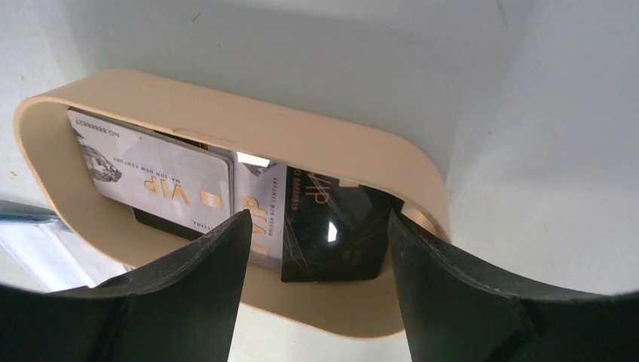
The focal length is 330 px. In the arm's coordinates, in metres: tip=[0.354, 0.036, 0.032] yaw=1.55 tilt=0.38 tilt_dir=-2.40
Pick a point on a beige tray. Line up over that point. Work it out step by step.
Beige tray: at (338, 148)
Going straight down, the gripper lands at: (318, 218)
Error right in the image ≈ 0.009 m
Error up in the image ≈ 0.041 m
Image right, in the arm's axes = (cos(yaw), sin(yaw)) = (cos(1.55), sin(1.55)) = (0.021, 1.000)
Image up, in the arm's axes = (-sin(yaw), cos(yaw)) = (-1.000, 0.021)
Move = error right × image right + error up × image up = 0.009 × (0.021, 1.000) + 0.041 × (-1.000, 0.021) = (-0.041, 0.010) m
Target = tip + move = (0.354, 0.036) + (-0.041, 0.010) = (0.313, 0.046) m
Distance to move = √((-0.041)² + 0.010²) = 0.042 m
Already lined up (within 0.02 m)? 0.042 ≥ 0.02, so no
